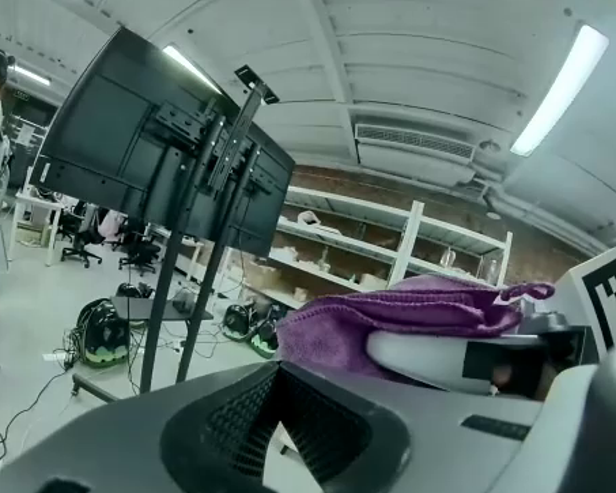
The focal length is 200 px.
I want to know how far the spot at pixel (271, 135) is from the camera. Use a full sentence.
The image puts the spot at pixel (271, 135) at a depth of 3164 millimetres.
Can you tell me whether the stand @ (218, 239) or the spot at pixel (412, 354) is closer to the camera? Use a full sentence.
From the camera's viewpoint, the closer of the stand @ (218, 239) and the spot at pixel (412, 354) is the spot at pixel (412, 354).
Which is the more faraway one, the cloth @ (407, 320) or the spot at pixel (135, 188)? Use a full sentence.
In this photo, of the cloth @ (407, 320) and the spot at pixel (135, 188), the more distant one is the spot at pixel (135, 188).
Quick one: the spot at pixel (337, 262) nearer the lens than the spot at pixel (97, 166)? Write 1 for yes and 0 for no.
0
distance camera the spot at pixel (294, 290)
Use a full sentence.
The spot at pixel (294, 290) appears at a camera distance of 2670 millimetres.
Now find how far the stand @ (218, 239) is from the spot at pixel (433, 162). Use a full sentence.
distance from the spot at pixel (433, 162) to the stand @ (218, 239) is roughly 2379 millimetres
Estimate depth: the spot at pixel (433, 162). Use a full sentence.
Looking through the camera, the spot at pixel (433, 162) is about 2119 millimetres away.
